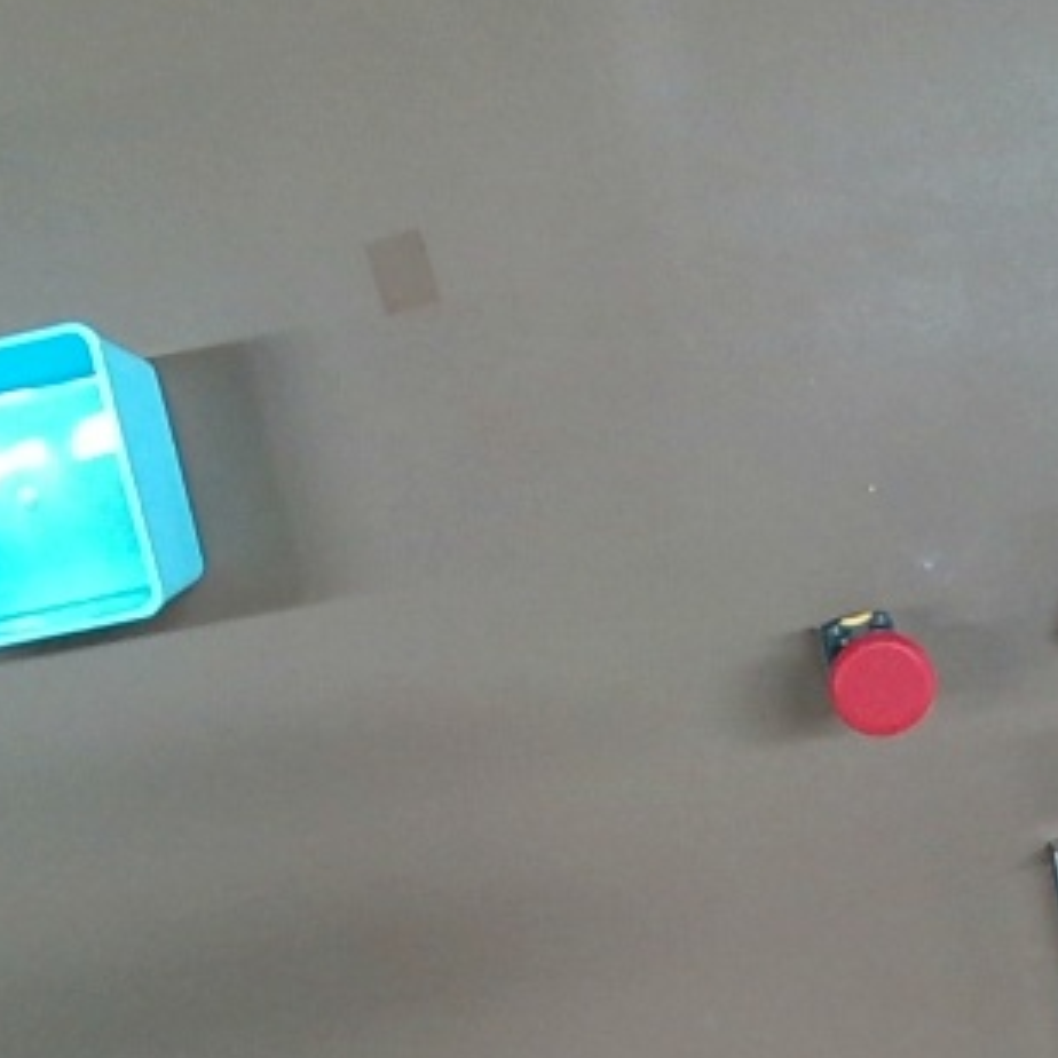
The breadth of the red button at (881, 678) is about 0.039 m.
